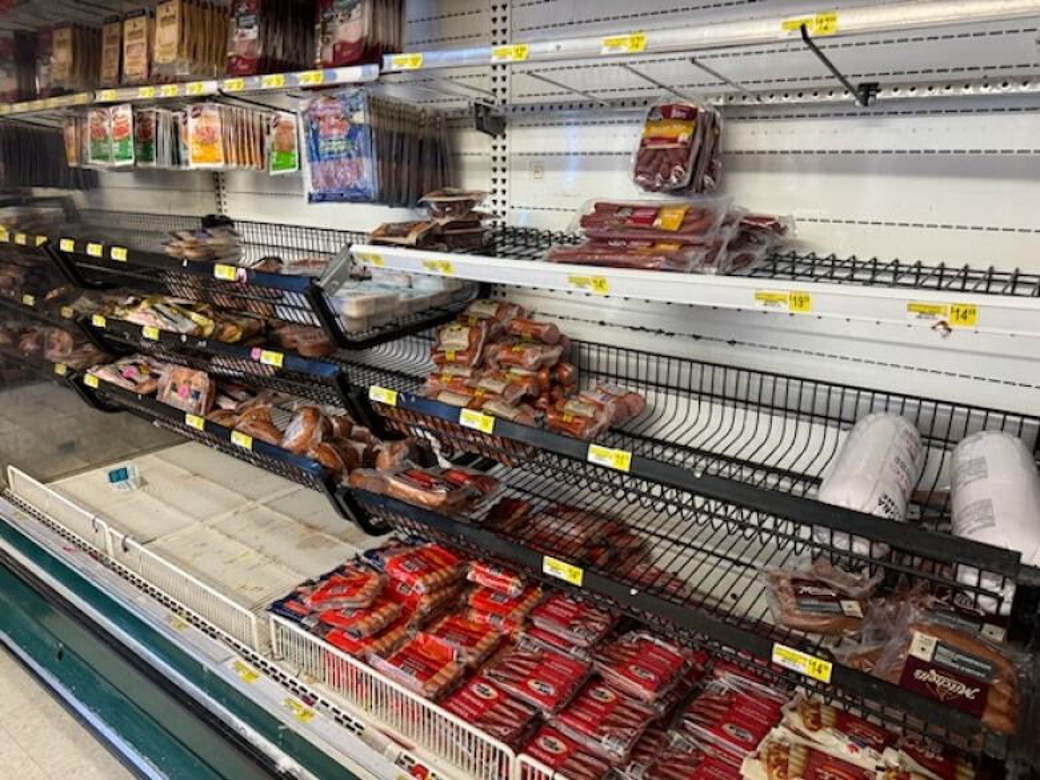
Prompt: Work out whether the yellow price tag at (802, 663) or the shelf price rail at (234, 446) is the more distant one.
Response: shelf price rail

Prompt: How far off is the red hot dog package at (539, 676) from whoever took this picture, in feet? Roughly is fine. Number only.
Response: 6

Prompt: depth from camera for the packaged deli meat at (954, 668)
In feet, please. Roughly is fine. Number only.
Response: 4

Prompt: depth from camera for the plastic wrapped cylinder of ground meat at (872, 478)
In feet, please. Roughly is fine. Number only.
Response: 5

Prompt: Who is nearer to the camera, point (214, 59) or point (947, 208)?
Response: point (947, 208)

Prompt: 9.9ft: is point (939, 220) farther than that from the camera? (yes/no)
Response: No.

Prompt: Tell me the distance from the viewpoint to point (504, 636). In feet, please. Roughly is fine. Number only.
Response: 6

